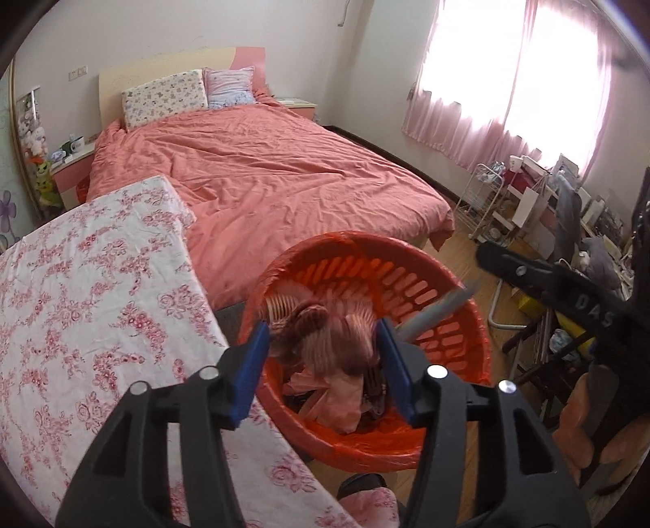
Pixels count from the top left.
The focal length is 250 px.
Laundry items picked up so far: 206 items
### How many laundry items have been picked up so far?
So far, 206 items have been picked up.

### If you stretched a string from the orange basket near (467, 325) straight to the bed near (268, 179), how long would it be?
32.3 in

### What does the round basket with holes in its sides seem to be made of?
It seems to be made of plastic.

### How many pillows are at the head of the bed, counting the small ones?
There appear to be three pillows at the head of the bed.

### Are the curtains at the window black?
No, the curtains are pink.

